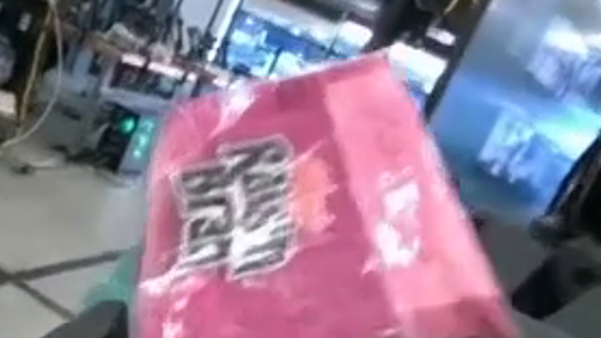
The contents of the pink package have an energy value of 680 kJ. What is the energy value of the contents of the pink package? The energy value of the contents is 680 kJ.
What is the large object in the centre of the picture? A pink plastic package
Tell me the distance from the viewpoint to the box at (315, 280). 8 cm.
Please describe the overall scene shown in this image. A shiny pink package with bold dark lettering outlined in white fills much of the view. Behind it is a blurred, cluttered indoor workspace with cables, equipment and a green light on the left. Bright, bluish areas appear in the background, and part of a pale floor with dark lines is visible at the lower left.
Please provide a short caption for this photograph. Pink package held up in a cluttered workspace
